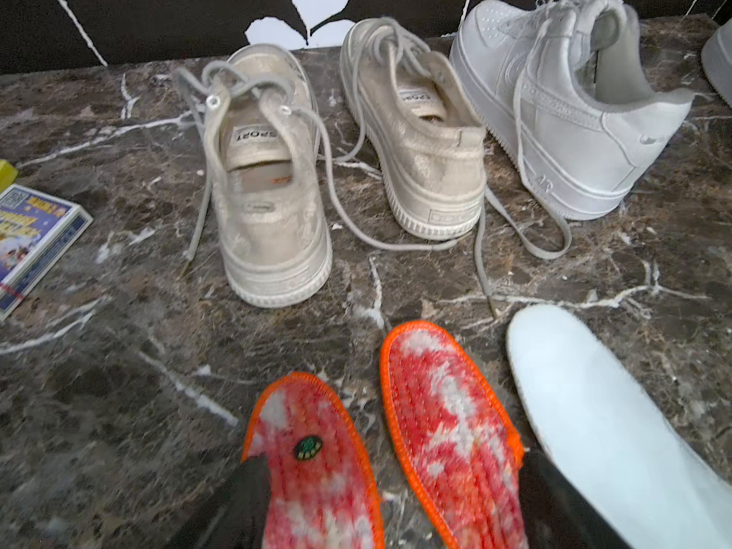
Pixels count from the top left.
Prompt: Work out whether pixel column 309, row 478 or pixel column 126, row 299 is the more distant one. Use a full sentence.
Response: Looking at pixel column 309, row 478 and pixel column 126, row 299, the one further back is pixel column 126, row 299.

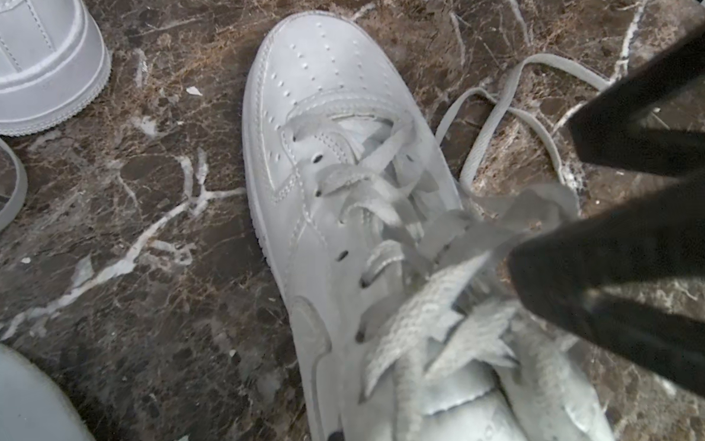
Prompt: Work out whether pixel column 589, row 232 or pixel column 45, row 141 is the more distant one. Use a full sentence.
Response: Looking at pixel column 589, row 232 and pixel column 45, row 141, the one further back is pixel column 45, row 141.

